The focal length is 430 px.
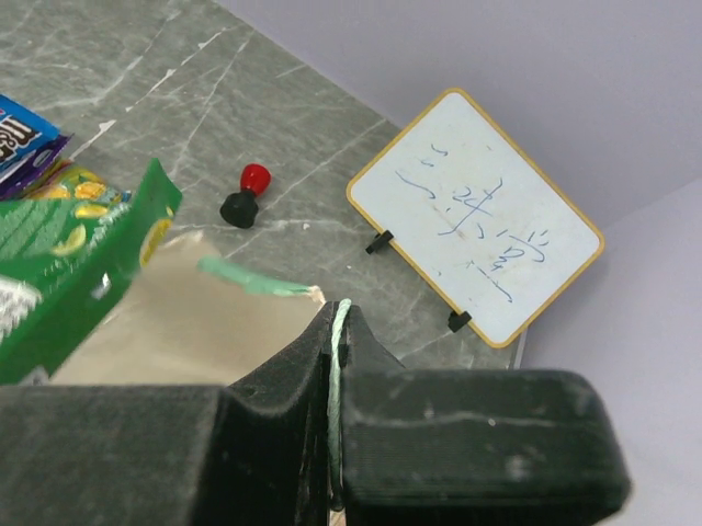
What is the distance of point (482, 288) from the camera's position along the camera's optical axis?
22.36 inches

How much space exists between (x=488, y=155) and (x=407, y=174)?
11.1 cm

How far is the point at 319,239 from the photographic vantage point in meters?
0.557

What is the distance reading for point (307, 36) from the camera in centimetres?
64.4

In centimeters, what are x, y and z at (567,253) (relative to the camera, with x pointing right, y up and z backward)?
(27.7, 0.8, -57.1)

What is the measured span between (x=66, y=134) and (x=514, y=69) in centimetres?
54.8

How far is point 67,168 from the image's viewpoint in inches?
17.23

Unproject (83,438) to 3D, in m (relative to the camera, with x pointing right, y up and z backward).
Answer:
(-0.022, -0.014, -0.034)

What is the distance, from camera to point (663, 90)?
50.1 centimetres

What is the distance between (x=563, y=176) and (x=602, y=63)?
0.582 ft

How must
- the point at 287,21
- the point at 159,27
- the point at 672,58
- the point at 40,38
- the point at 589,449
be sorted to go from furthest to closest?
1. the point at 287,21
2. the point at 159,27
3. the point at 40,38
4. the point at 672,58
5. the point at 589,449

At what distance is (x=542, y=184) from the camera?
0.571 meters

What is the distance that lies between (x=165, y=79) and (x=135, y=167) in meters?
0.142

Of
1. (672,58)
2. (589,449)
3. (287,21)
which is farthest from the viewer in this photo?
(287,21)

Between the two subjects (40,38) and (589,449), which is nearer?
(589,449)

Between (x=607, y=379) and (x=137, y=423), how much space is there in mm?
574

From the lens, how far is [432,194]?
568 mm

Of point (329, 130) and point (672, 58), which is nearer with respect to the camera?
point (672, 58)

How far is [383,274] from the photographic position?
1.886 ft

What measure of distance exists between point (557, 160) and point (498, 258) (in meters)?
0.189

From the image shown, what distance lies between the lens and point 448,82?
611 mm

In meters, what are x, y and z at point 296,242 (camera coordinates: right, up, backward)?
(-0.078, 0.022, -0.543)

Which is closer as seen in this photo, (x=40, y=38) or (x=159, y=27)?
(x=40, y=38)
